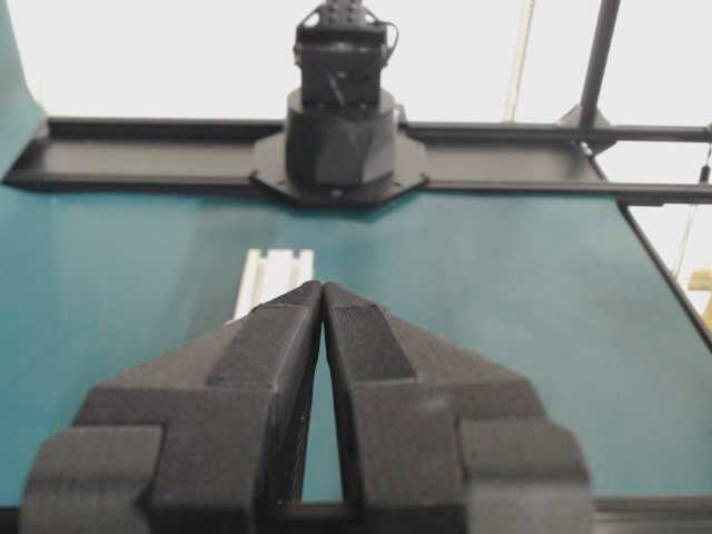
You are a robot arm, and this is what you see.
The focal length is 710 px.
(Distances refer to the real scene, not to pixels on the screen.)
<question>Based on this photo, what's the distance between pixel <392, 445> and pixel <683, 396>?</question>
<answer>About 55.0 centimetres</answer>
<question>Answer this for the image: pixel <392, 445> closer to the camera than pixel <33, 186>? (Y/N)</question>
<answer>Y</answer>
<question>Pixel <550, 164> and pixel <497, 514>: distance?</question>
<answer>About 92.0 centimetres</answer>
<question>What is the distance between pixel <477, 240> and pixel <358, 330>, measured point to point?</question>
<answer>About 65.8 centimetres</answer>
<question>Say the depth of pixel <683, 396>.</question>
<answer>About 56.3 centimetres</answer>
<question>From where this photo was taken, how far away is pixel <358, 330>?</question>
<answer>About 12.2 centimetres</answer>
